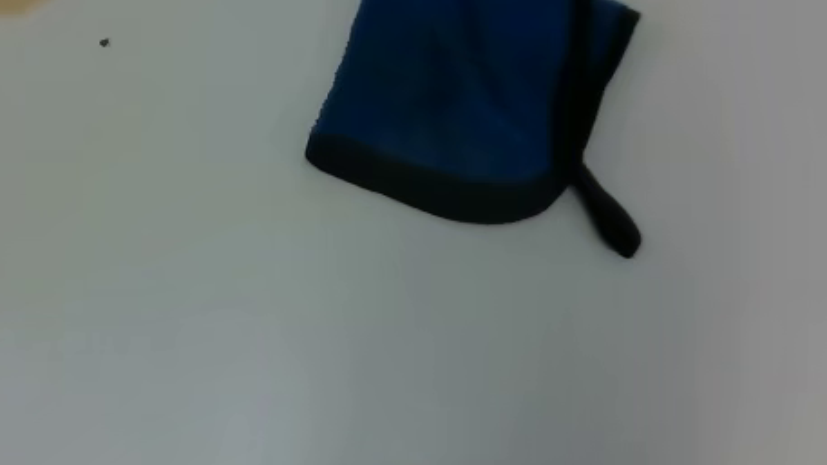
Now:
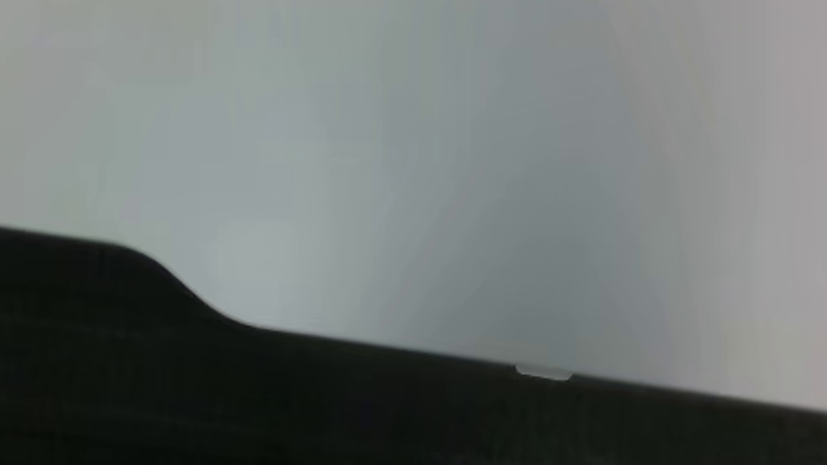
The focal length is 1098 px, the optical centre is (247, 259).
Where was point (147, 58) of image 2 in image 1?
out of view
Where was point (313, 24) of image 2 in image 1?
[309, 455]
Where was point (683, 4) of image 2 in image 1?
out of view
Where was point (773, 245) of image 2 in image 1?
out of view
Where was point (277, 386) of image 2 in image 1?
out of view
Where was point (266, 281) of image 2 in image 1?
out of view
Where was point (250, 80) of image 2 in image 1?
out of view
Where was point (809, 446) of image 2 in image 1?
out of view
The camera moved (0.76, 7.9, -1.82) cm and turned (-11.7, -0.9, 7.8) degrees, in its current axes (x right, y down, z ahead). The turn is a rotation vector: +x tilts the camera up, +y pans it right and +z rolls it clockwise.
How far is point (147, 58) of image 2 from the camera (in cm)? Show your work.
In image 1: out of view, so can't triangulate
Depth ~ 44.6 cm
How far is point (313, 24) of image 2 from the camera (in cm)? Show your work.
In image 1: (309, 455)
Lens distortion: small
Without the rotation = (309, 455) rotated by (11.7, 0.9, -7.8) degrees = (336, 218)
Disparity in y = 218 - 24 = 194 px
Pixels from centre = 218 - 259 = -41 px
Depth = (focal length * move down - pixels from centre * move ahead) / disparity = (1098 * 7.9 - (-41) * (-1.82)) / 194 = (8674.2 - 74.62) / 194 = 8599.58 / 194 = 44.3 cm
